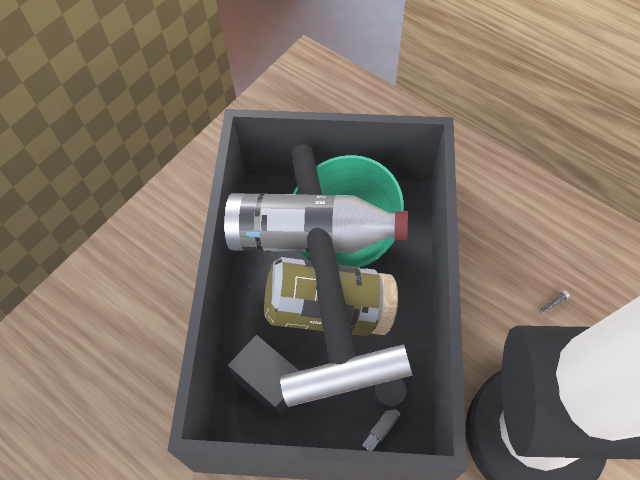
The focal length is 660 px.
<question>How far from the camera would you say the jar @ (x=302, y=300) is in metres?</question>
<answer>0.618</answer>
<question>How far from the bottle @ (x=305, y=215) is the plug @ (x=381, y=429) in metres?</question>
<answer>0.235</answer>
<question>how far away is the surface at (x=279, y=265) from the camera in this shot
In metres, please.</question>
<answer>0.629</answer>
<question>Along the viewing direction, how far away is the block @ (x=262, y=374) in metres?</question>
<answer>0.665</answer>
<question>Tell me how far into the scene the bottle @ (x=305, y=215) sits, measured from the camera. In metres, please.</question>
<answer>0.661</answer>
<question>Can you tell if the surface at (x=200, y=191) is more than 0.7 metres away from the camera? (yes/no)</question>
<answer>Yes.</answer>
